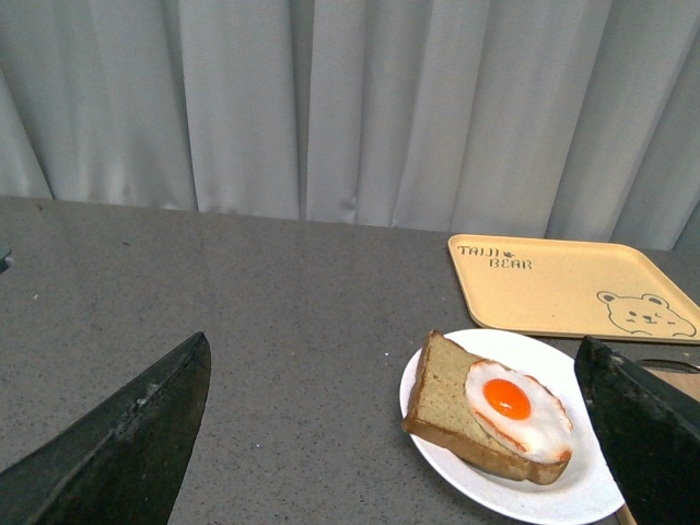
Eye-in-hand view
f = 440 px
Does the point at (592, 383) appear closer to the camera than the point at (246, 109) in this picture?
yes
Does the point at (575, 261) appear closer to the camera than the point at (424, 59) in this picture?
no
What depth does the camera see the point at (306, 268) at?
Somewhere near 24.4 in.
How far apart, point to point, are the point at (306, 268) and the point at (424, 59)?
Estimated: 12.8 in.
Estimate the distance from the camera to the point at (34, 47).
Approximately 24.8 in.
